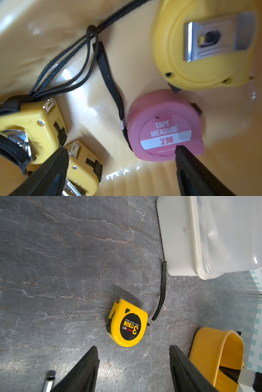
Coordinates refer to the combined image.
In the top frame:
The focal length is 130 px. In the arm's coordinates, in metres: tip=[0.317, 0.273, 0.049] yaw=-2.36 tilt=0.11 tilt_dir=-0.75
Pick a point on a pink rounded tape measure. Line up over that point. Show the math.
Pink rounded tape measure: pixel (165, 127)
Where the gripper would land: (121, 125)
Offset right in the image: about 0.034 m
Offset up in the image: about 0.013 m
Image right, in the arm's axes = (cos(yaw), sin(yaw)) = (cos(-2.36), sin(-2.36)) = (-0.710, -0.704)
Image up, in the arm's axes = (-sin(yaw), cos(yaw)) = (0.704, -0.710)
Move = offset right * image right + offset up * image up = 0.034 * (-0.710, -0.704) + 0.013 * (0.704, -0.710) = (-0.015, -0.033) m
Goal = tip + move = (0.317, 0.273) + (-0.015, -0.033) = (0.302, 0.240) m
Length of the move = sqrt((-0.015)^2 + (-0.033)^2) = 0.036 m
Lined up before the move (within 0.02 m)? 0.036 >= 0.02, so no
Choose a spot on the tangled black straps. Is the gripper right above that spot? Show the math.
Tangled black straps: pixel (65, 63)
Where the gripper would land: (121, 125)
Offset right in the image: about -0.044 m
Offset up in the image: about 0.056 m
Image right, in the arm's axes = (cos(yaw), sin(yaw)) = (cos(-2.36), sin(-2.36)) = (-0.710, -0.704)
Image up, in the arm's axes = (-sin(yaw), cos(yaw)) = (0.704, -0.710)
Move = offset right * image right + offset up * image up = -0.044 * (-0.710, -0.704) + 0.056 * (0.704, -0.710) = (0.071, -0.009) m
Goal = tip + move = (0.317, 0.273) + (0.071, -0.009) = (0.388, 0.264) m
Length of the move = sqrt(0.071^2 + (-0.009)^2) = 0.072 m
Lined up (within 0.02 m)? 0.072 >= 0.02, so no
